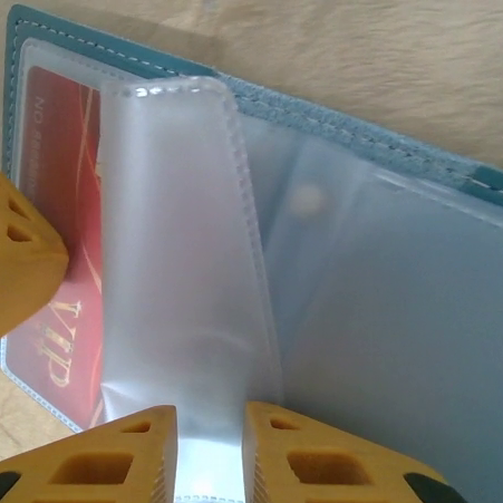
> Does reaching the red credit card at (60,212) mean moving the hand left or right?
Left.
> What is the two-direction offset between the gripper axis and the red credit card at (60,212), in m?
0.037 m to the left, 0.036 m up.
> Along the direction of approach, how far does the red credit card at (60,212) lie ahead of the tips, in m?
0.031 m.
